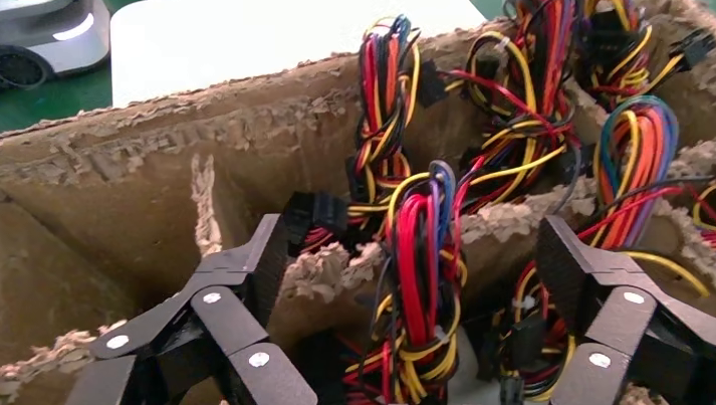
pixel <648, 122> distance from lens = 16 cm
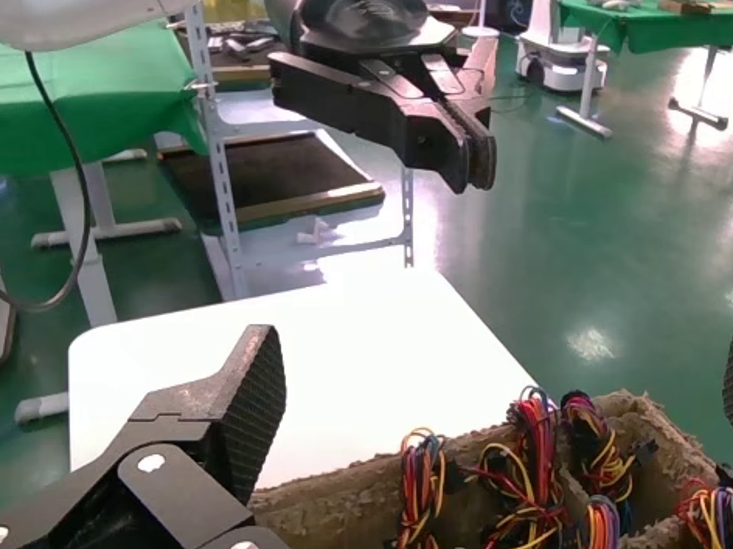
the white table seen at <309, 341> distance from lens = 105 cm
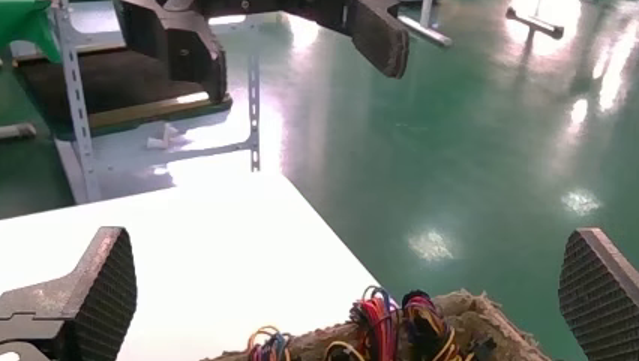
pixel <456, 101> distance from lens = 319 cm
